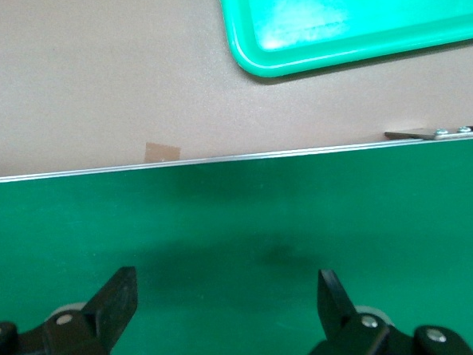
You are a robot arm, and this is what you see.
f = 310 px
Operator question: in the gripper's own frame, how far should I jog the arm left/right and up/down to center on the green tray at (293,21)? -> 46 mm right and 163 mm up
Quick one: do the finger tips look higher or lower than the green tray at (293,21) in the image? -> lower
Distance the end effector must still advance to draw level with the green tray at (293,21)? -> 99 mm
